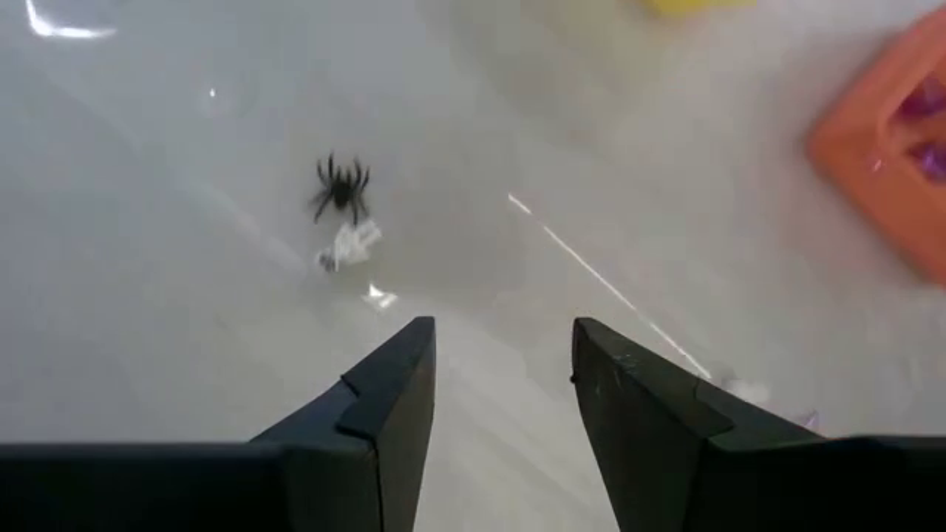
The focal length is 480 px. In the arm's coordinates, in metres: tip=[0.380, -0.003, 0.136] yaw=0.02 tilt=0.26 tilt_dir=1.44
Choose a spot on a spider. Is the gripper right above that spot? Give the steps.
Spider: at (342, 183)
Where the gripper would land: (480, 271)
Offset right in the image ≈ -0.068 m
Offset up in the image ≈ 0.044 m
Image right, in the arm's axes = (cos(yaw), sin(yaw)) = (cos(0.02), sin(0.02)) = (1.000, 0.020)
Image up, in the arm's axes = (-sin(yaw), cos(yaw)) = (-0.020, 1.000)
Move = offset right × image right + offset up × image up = -0.068 × (1.000, 0.020) + 0.044 × (-0.020, 1.000) = (-0.069, 0.043) m
Goal = tip + move = (0.380, -0.003) + (-0.069, 0.043) = (0.311, 0.040) m
Length of the move = √((-0.069)² + 0.043²) = 0.081 m
Lined up (within 0.02 m)? 0.081 ≥ 0.02, so no
